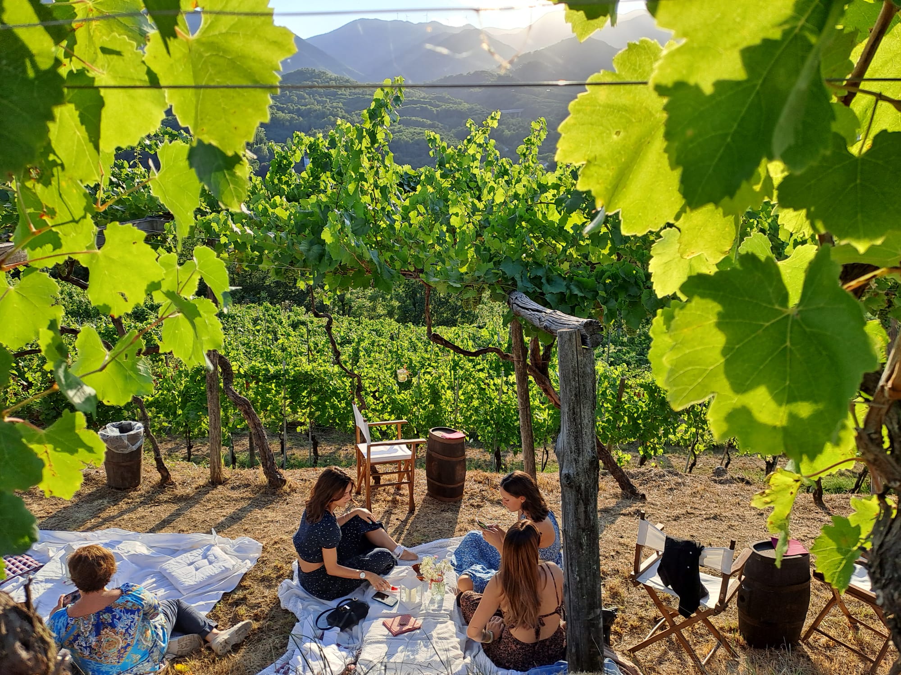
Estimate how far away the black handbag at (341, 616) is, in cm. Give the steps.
Endpoints: (318, 629), (366, 603)
Real size ≈ 35.7 cm
Size in pixels = √((366 - 318)² + (629 - 603)²) = 55 px
Focal length ≈ 590 px
Depth = focal length · real size / size in pixels = 590 · 35.7 / 55 = 383.0 cm
